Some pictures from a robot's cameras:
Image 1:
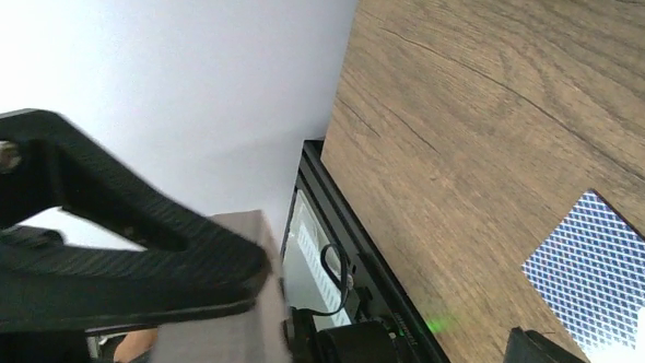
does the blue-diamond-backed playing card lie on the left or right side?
right

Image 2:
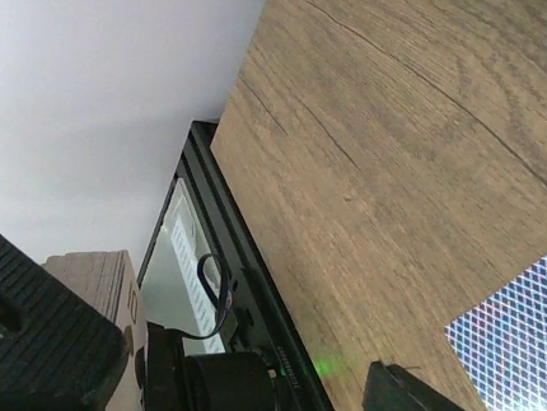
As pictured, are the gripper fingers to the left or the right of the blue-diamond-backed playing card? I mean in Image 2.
left

